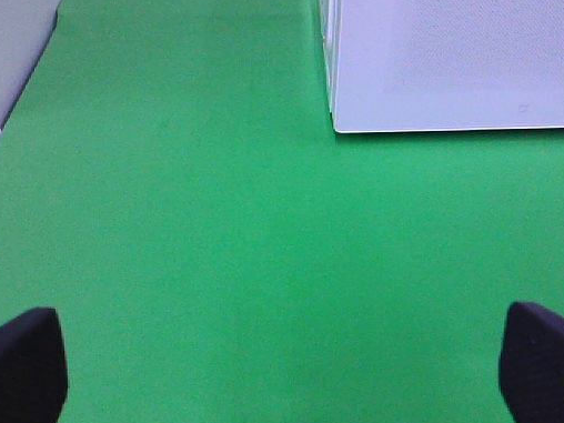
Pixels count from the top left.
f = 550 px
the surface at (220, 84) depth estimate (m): 0.629
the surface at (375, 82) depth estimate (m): 0.492
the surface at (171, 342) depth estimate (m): 0.411
